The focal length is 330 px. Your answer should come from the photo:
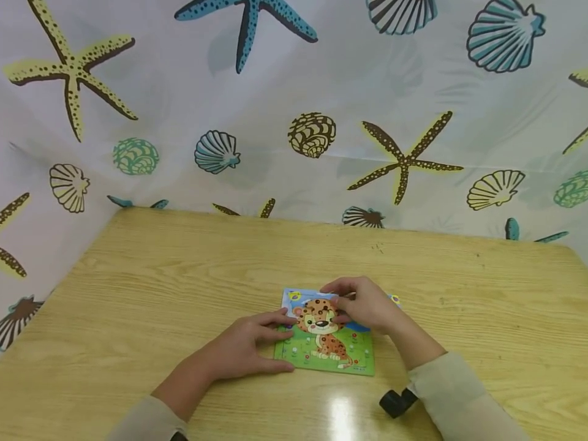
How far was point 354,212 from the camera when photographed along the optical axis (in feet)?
2.286

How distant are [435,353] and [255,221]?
0.450 meters

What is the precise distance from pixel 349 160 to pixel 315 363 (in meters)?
0.383

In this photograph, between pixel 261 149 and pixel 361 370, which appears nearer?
pixel 361 370

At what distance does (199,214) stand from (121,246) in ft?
0.572

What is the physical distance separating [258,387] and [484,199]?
555 mm

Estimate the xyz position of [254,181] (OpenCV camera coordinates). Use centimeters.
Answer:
(-8.0, -8.8, 65.3)

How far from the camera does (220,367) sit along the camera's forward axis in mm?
424

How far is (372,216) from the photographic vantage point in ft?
2.278

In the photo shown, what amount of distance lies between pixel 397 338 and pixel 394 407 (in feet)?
0.287

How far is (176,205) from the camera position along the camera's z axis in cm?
72.4

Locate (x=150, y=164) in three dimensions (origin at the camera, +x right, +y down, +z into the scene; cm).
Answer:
(-28.8, -12.5, 64.8)

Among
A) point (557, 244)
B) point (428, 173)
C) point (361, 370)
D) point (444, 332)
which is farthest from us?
point (557, 244)

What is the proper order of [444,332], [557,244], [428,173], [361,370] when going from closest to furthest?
[361,370] < [444,332] < [428,173] < [557,244]

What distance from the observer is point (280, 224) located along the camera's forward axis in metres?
0.726

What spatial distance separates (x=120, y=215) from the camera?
71.9 centimetres

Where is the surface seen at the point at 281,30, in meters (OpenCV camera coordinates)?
(-0.018, -0.284, 0.437)

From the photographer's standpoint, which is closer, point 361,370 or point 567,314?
point 361,370

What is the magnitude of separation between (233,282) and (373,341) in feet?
0.855

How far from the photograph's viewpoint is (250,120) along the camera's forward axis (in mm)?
547

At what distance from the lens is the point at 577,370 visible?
501 mm

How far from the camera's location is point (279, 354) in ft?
1.597
